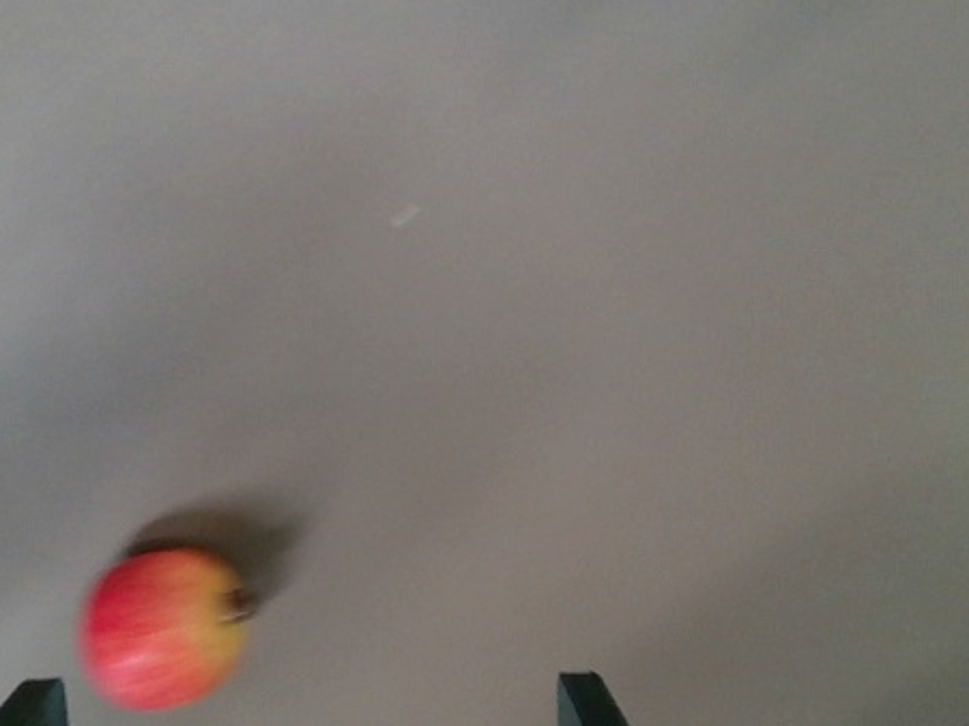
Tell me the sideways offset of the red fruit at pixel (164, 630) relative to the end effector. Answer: 8.3 centimeters to the left.
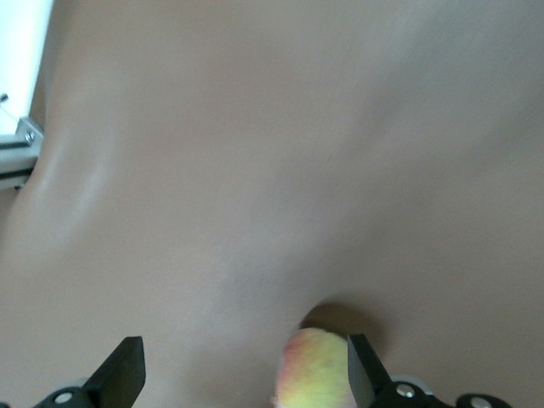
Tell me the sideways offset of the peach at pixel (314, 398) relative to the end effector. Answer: 4.6 centimeters to the right.
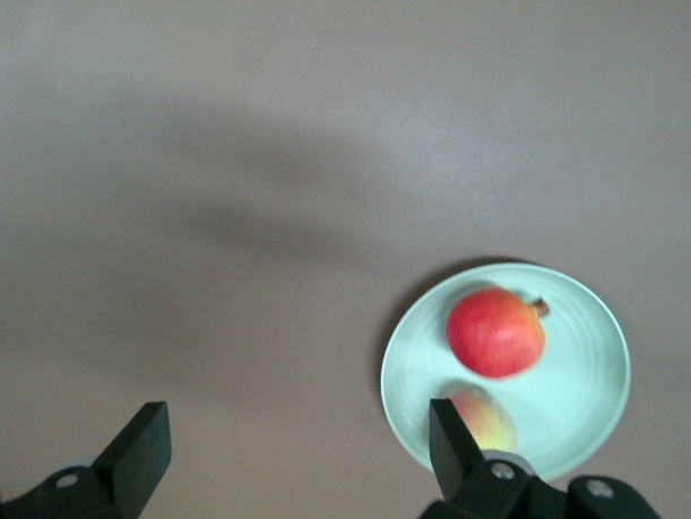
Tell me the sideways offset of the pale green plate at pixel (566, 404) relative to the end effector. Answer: 24.7 centimeters to the right.
